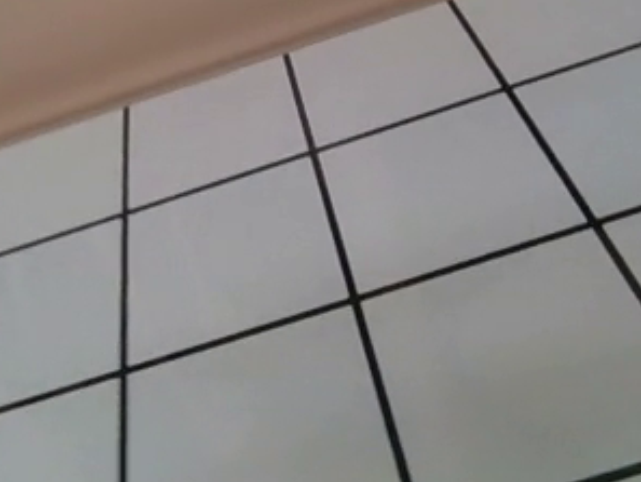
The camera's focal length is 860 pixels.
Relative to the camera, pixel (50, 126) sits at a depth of 21 inches.
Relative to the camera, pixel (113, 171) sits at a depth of 18 inches.
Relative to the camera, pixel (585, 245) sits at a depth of 13 inches.
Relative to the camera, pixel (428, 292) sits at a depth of 14 inches.
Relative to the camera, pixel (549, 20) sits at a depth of 18 inches.
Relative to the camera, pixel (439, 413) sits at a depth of 12 inches.
